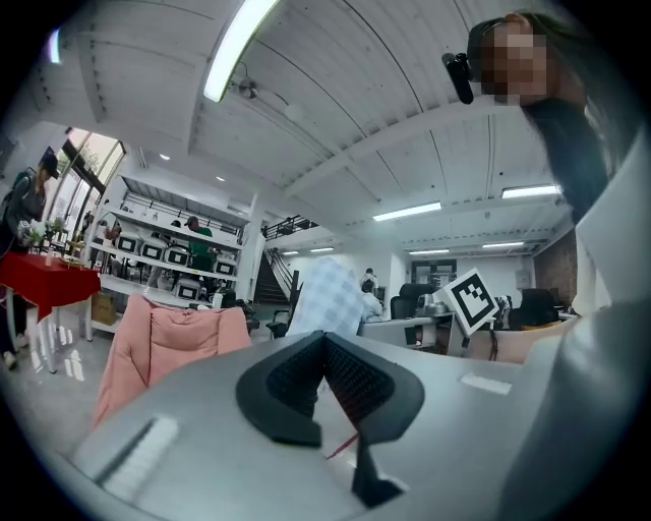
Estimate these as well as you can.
need distance the cloth at (331, 294) to point (299, 272)
5.59 m
Give me the range from the camera to the cloth at (331, 294).
0.17 m
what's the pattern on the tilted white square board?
it has a blocky black and white marker pattern, like a square code.
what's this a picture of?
it's a fisheye view from a gripper over a light grey surface in a big open workspace, with people, chairs and shelves around.
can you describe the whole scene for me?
a dark two-fingered gripper is in front, over a light grey surface, with a pink jacket or cover on the left and someone leaning in at the top right. behind that is a bright open room with desks, dark office chairs, a staircase and white shelves full of equipment. a table with a red cover stands by the windows on the far left, with a person next to it.
